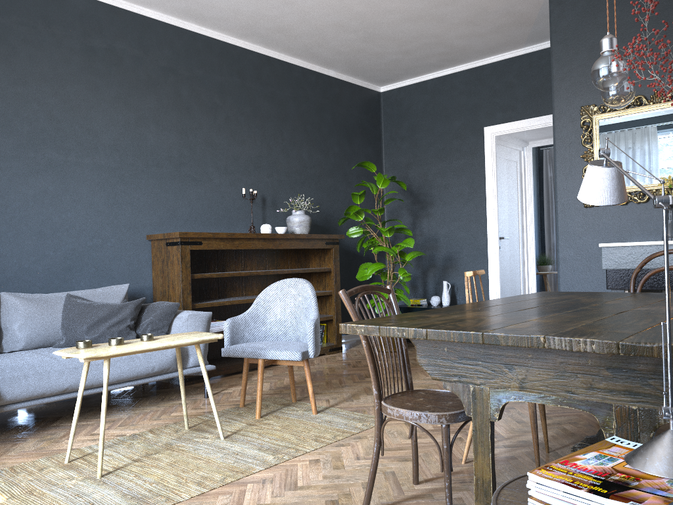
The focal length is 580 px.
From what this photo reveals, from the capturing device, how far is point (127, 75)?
15.1ft

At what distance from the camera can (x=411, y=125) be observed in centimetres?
683

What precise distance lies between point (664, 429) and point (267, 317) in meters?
2.33

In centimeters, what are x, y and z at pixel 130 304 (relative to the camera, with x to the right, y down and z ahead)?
(-135, 28, 381)

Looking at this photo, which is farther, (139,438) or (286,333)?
(286,333)

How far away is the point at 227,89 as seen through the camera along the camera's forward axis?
5.33 metres

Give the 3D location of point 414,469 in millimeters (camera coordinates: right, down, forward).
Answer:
(312, 834, 2338)

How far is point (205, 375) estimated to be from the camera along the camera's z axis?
119 inches

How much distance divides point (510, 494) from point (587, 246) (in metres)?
3.72

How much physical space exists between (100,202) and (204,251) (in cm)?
98

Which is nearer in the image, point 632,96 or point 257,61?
point 632,96

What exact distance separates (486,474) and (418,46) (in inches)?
194

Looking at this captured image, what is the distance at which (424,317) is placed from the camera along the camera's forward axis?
187cm

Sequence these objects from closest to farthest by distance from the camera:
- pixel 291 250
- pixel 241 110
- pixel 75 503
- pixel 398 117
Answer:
pixel 75 503 < pixel 241 110 < pixel 291 250 < pixel 398 117

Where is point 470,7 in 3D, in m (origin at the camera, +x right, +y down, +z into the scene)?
(1.13, -2.13, 4.89)

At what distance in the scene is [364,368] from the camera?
4.90 metres

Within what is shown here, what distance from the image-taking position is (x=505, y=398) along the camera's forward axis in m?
1.62

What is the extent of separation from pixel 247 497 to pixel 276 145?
4.07 m

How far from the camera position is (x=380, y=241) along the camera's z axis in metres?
5.84

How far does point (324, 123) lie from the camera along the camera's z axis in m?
6.32

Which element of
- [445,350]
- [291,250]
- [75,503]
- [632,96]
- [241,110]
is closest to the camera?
[445,350]

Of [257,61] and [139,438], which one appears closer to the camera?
[139,438]

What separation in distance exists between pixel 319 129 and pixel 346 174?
0.61 meters
